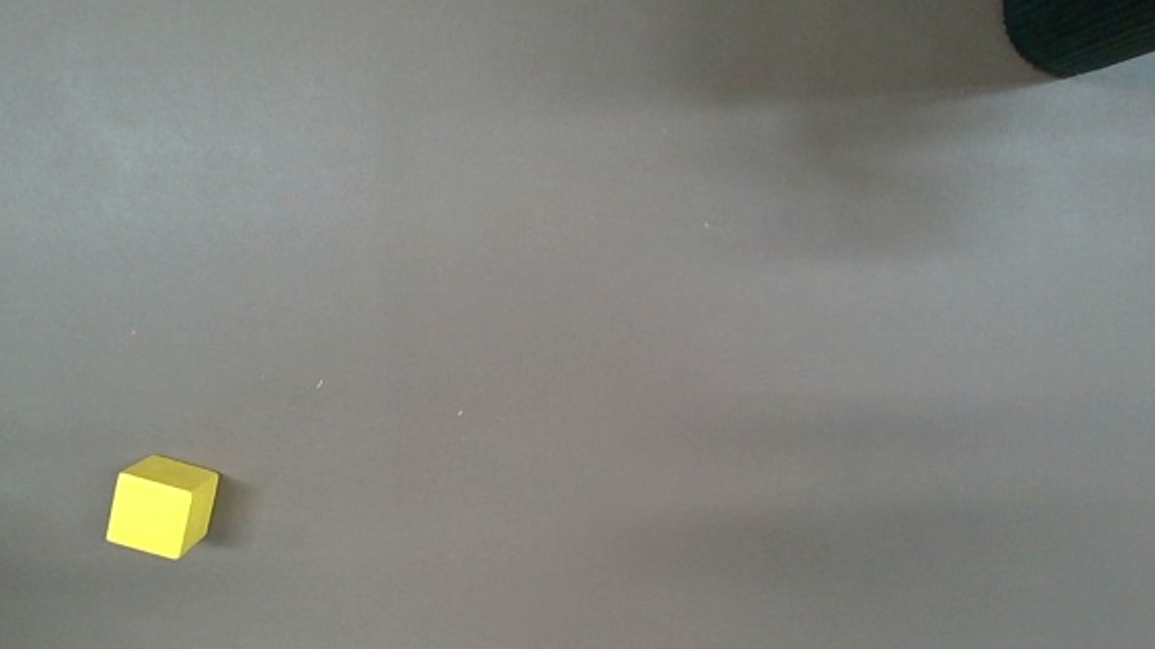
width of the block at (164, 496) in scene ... 6.1 centimeters
